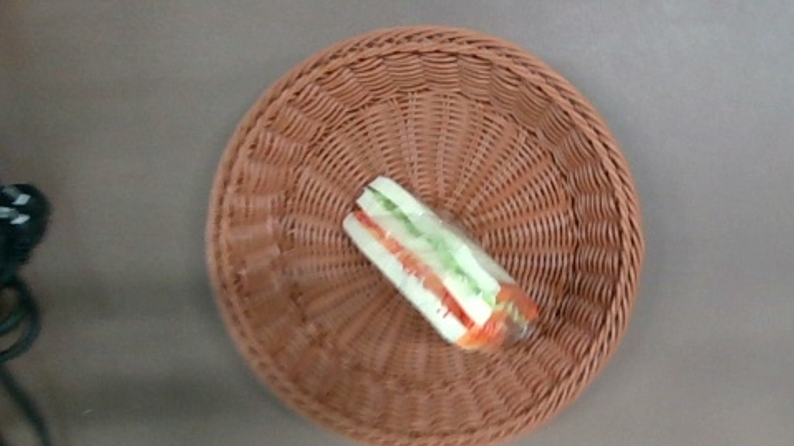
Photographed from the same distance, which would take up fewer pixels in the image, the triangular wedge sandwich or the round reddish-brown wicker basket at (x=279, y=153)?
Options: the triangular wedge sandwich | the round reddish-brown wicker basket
the triangular wedge sandwich
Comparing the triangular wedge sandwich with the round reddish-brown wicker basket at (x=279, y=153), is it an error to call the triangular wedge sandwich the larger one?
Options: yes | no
yes
